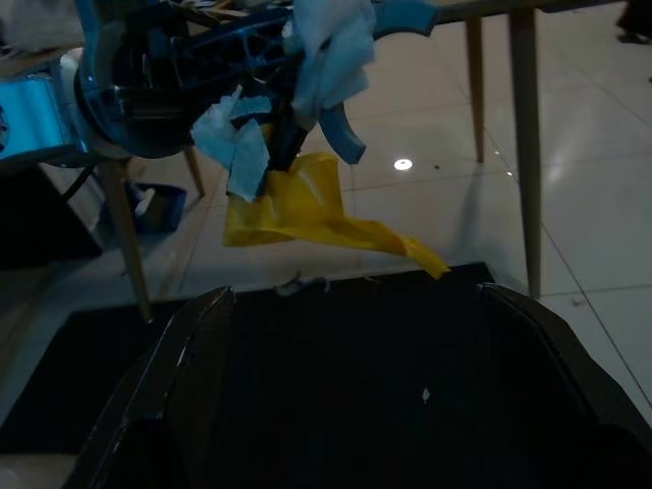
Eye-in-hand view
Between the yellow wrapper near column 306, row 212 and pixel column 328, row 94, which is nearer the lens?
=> Pixel column 328, row 94
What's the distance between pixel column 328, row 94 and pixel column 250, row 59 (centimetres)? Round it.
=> 3 cm
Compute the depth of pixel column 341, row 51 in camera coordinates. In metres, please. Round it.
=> 0.13 m
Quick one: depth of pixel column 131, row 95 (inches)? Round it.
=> 6 in
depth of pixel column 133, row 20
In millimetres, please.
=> 164 mm
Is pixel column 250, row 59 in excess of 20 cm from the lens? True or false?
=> False
